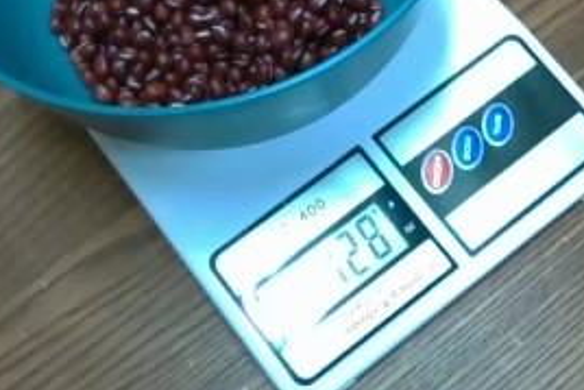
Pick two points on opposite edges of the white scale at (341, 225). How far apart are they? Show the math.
Physical span ≈ 15.1 cm
Edge pixels: (197, 277), (528, 32)
Span in the image = √((528 - 197)² + (277 - 32)²) = 412 px
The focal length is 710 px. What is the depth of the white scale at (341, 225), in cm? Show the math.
Depth = focal length × physical span / span in the image = 710 × 15.1 / 412 = 26.0 cm
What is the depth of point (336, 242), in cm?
24.7
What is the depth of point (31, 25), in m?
0.24
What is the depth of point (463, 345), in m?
0.25
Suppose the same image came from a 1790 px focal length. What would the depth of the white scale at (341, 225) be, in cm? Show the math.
Depth = focal length × physical span / span in the image = 1790 × 15.1 / 412 = 65.6 cm
